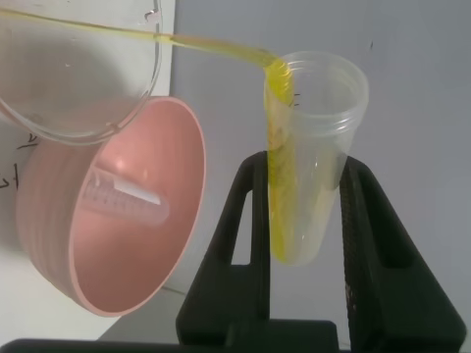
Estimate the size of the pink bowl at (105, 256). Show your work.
Actual size ≈ 14.4 cm
Edge pixels: (26, 251), (204, 180)
Size in the image = √((204 - 26)² + (251 - 180)²) = 192 px
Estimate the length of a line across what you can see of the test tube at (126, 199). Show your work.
Actual size ≈ 2.7 cm
Edge pixels: (121, 217), (132, 184)
Size in the image = √((132 - 121)² + (217 - 184)²) = 35 px
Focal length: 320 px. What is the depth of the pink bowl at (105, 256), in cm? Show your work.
Depth = focal length × actual size / size in the image = 320 × 14.4 / 192 = 24.0 cm
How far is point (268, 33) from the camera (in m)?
0.302
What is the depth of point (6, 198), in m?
0.191
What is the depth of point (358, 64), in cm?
29.1
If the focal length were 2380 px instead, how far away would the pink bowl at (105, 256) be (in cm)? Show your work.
Depth = focal length × actual size / size in the image = 2380 × 14.4 / 192 = 178.5 cm
